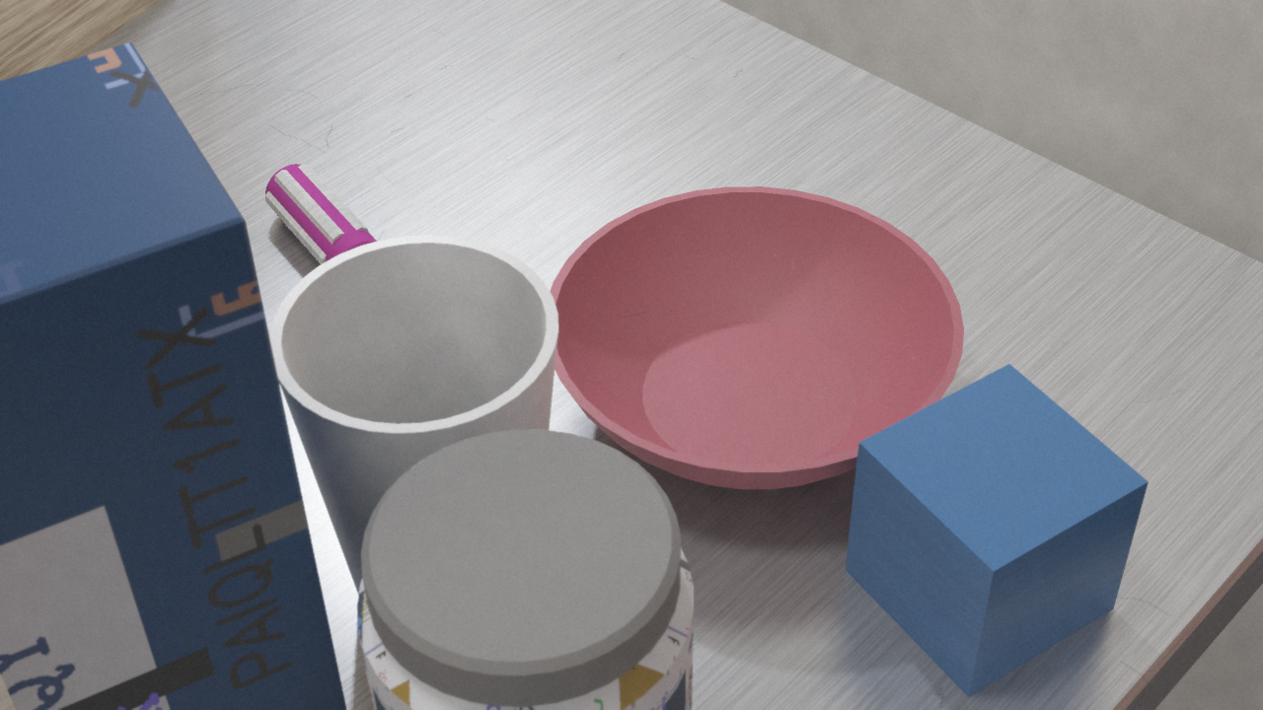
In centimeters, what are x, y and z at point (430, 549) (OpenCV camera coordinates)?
(-4.3, 4.2, 39.4)

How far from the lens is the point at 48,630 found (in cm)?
39.0

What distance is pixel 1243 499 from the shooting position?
0.54m

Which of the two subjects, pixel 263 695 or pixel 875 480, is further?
pixel 875 480

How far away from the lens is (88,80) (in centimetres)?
38.1

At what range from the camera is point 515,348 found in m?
0.49

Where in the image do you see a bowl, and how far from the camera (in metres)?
[753,333], 0.592 metres

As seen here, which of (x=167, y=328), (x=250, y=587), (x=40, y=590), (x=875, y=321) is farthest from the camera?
(x=875, y=321)

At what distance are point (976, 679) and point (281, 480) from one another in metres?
0.20

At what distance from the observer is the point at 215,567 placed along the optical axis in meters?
0.40

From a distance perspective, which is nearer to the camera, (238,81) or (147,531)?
(147,531)

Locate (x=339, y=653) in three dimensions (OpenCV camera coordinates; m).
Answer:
(-0.081, 0.083, 0.507)

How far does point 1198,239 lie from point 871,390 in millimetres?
145

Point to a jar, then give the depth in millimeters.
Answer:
(526, 582), 388 millimeters

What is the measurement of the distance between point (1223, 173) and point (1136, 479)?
322 millimetres

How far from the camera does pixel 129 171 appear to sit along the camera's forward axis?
359 millimetres

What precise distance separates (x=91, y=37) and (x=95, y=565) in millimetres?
388

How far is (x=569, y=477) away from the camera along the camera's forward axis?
0.41 meters

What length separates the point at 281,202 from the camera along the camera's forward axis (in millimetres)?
627
